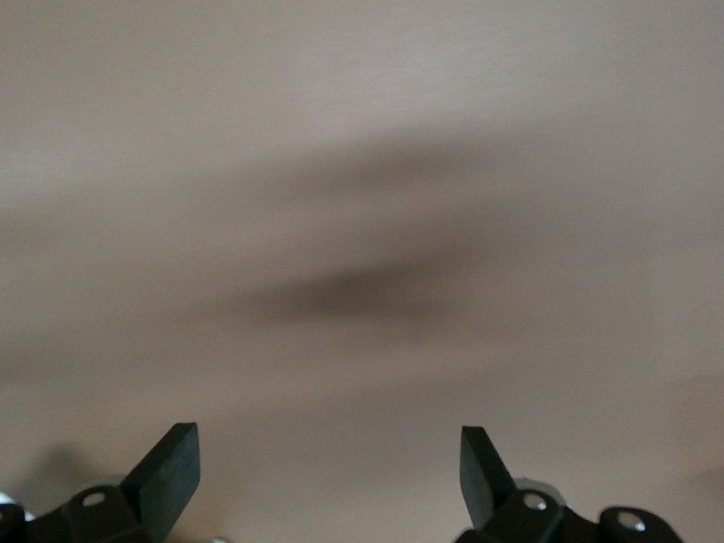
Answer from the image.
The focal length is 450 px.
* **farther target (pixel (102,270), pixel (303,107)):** pixel (102,270)
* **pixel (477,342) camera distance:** 319 mm
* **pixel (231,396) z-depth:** 354 mm
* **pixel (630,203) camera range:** 280 mm
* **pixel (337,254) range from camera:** 308 mm
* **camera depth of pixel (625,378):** 318 mm
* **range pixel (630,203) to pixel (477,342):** 134 mm
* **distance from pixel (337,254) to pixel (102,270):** 177 mm
